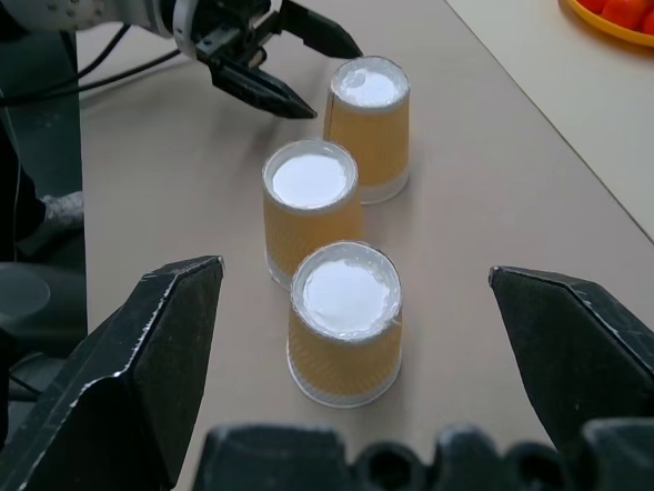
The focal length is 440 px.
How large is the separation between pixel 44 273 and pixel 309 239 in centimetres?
35.4

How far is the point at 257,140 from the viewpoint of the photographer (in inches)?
14.66

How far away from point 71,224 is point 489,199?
105.2 cm

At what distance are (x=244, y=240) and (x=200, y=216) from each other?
1.69 inches

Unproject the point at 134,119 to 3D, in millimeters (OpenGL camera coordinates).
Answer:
(-172, 113, -393)

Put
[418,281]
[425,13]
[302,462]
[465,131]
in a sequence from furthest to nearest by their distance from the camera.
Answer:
1. [425,13]
2. [465,131]
3. [418,281]
4. [302,462]

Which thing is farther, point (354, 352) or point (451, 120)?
point (451, 120)

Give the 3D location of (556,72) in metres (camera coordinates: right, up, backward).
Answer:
(0.222, 0.167, -0.422)

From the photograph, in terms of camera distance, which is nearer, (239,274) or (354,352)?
(354,352)

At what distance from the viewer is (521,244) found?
312mm

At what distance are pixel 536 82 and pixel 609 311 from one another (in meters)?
0.41

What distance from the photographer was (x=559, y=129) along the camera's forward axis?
0.38 meters

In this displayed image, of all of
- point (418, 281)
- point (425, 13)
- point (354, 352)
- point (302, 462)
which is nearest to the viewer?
point (302, 462)

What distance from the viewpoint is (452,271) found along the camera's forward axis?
30.0 centimetres

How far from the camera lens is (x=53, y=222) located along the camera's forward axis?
1065 mm

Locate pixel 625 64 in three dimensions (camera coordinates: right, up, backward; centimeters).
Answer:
(29.2, 17.6, -42.7)

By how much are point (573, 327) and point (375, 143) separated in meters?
0.23

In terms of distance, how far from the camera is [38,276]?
1.474ft

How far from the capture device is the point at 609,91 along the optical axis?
0.41m

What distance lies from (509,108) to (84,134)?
0.38m

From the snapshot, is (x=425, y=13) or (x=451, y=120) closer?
(x=451, y=120)

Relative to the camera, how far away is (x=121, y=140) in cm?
37.9

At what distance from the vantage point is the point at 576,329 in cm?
7.2
